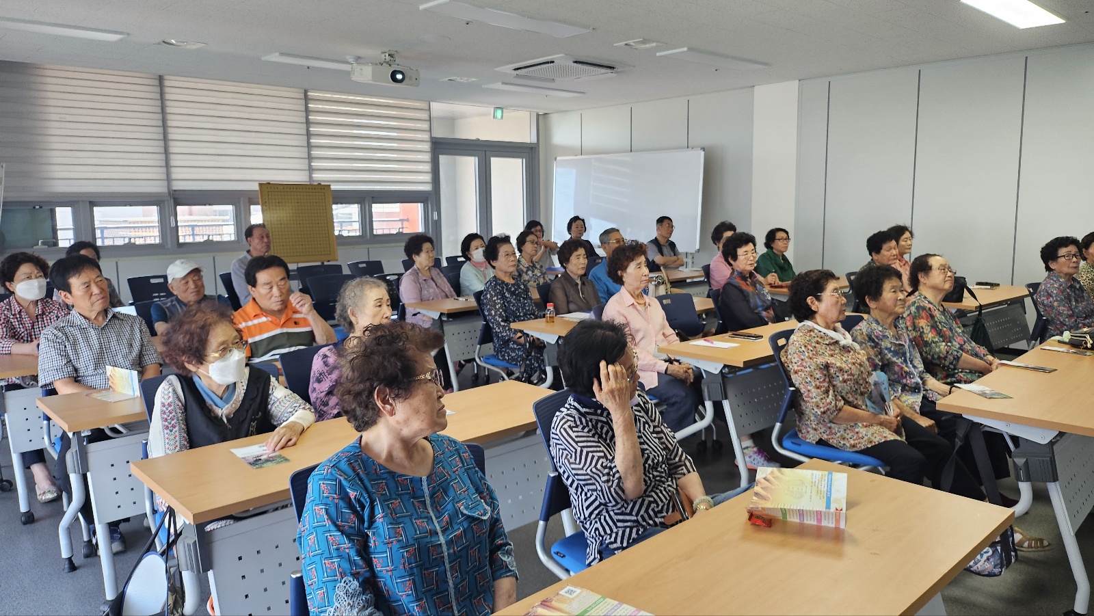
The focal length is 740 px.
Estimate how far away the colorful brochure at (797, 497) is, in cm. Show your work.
Opposite edges: (753, 491), (846, 500)
Actual size ≈ 24.9 cm
Size in the image = sqrt((846 - 753)^2 + (500 - 491)^2) = 93 px
Depth = focal length * actual size / size in the image = 740 * 24.9 / 93 = 198.1 cm
